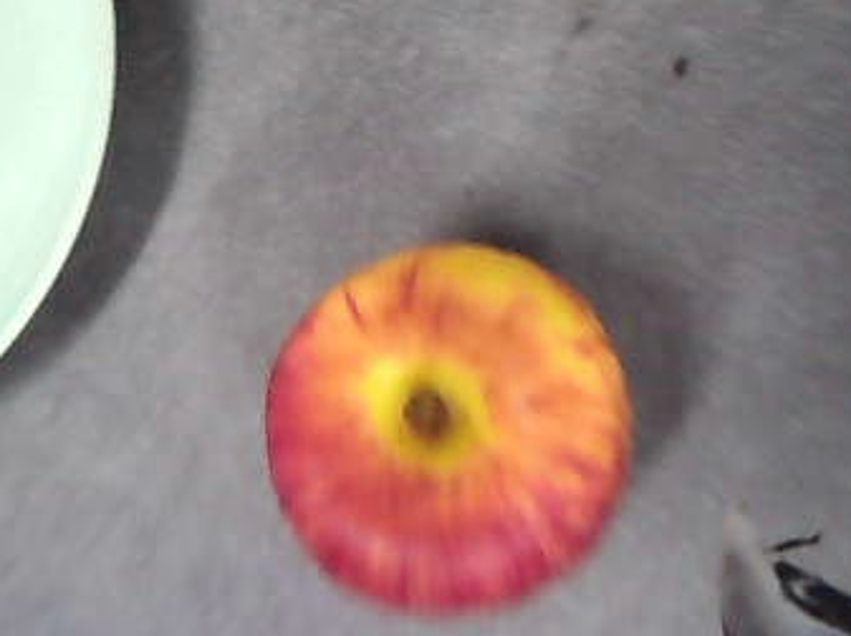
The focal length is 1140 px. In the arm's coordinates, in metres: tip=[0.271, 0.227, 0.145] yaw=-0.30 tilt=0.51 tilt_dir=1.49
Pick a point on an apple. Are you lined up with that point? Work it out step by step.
Apple: pixel (450, 420)
Going straight down, the gripper lands at: (381, 543)
Gap right in the image ≈ 0.013 m
Gap up in the image ≈ 0.022 m
Image right, in the arm's axes = (cos(yaw), sin(yaw)) = (cos(-0.30), sin(-0.30)) = (0.955, -0.296)
Image up, in the arm's axes = (-sin(yaw), cos(yaw)) = (0.296, 0.955)
Move = gap right * image right + gap up * image up = 0.013 * (0.955, -0.296) + 0.022 * (0.296, 0.955) = (0.019, 0.017) m
New position = tip + move = (0.271, 0.227) + (0.019, 0.017) = (0.290, 0.244) m
Length of the move = sqrt(0.019^2 + 0.017^2) = 0.025 m
Lined up (within 0.02 m)? 0.025 >= 0.02, so no
